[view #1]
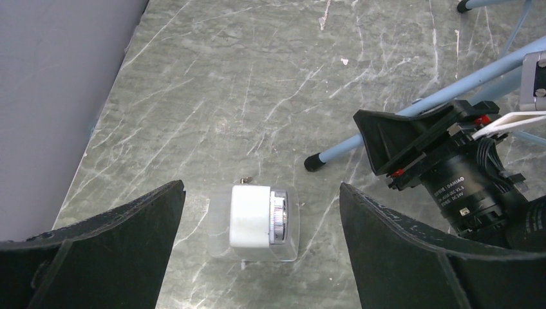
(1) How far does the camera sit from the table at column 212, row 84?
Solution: 16.1 inches
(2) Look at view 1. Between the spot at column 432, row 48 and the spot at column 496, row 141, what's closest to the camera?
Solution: the spot at column 496, row 141
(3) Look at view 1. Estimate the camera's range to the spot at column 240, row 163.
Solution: 15.0 inches
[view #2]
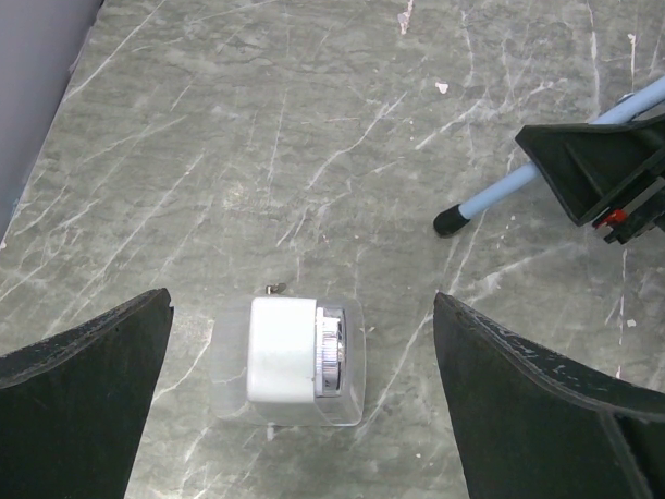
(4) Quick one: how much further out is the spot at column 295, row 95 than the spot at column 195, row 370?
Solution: 2.6 inches
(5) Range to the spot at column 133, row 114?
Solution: 15.8 inches
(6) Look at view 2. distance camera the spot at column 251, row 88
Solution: 16.4 inches
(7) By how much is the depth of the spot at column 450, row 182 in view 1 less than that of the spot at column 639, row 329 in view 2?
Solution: 6.4 inches
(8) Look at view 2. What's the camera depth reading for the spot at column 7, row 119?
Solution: 14.3 inches
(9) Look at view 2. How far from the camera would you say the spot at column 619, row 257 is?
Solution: 16.0 inches
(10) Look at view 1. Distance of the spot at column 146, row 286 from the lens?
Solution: 4.1 inches
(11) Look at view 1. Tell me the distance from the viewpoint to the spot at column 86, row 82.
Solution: 14.6 inches
